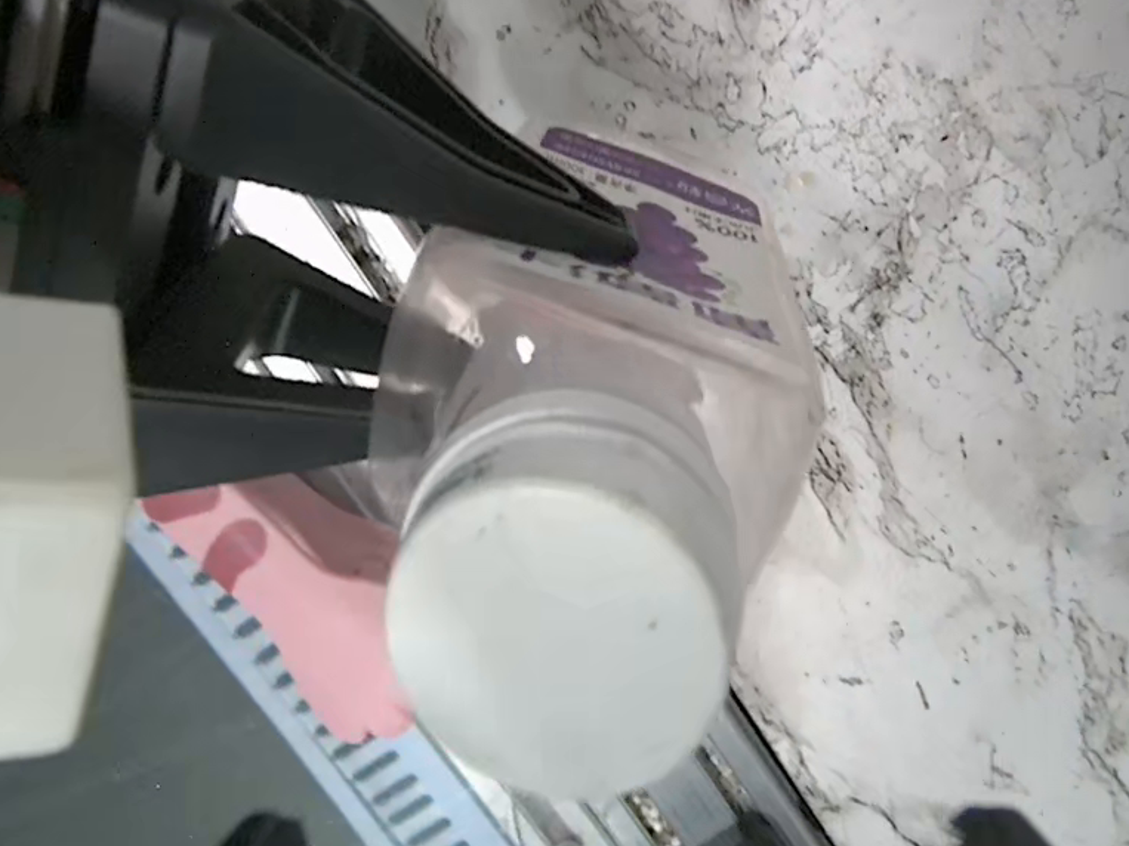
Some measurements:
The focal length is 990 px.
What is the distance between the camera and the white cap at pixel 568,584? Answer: About 12.1 centimetres from the camera.
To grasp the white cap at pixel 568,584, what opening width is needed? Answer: My estimate is 4.2 centimetres.
